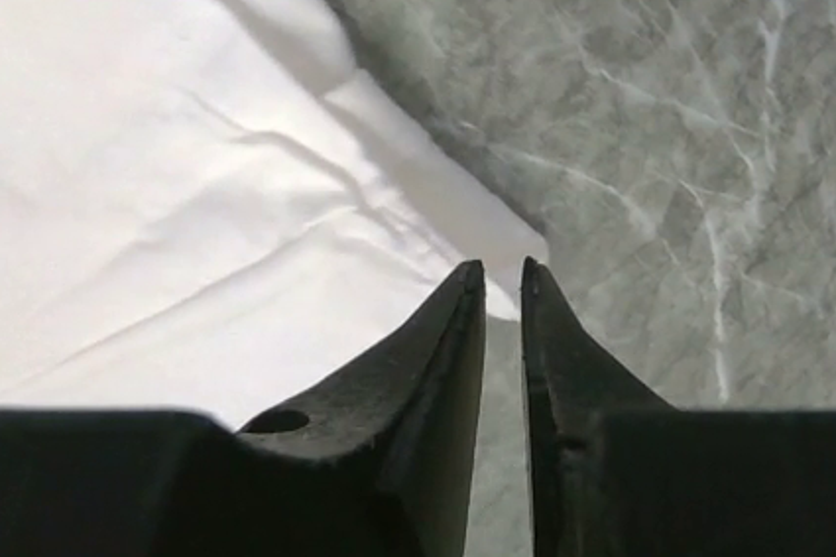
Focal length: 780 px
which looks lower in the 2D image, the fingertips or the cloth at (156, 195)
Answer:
The fingertips are lower in the 2D image.
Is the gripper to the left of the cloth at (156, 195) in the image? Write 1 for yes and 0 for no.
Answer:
0
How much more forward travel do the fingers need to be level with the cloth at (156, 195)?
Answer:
That'd be 6.5 centimetres.
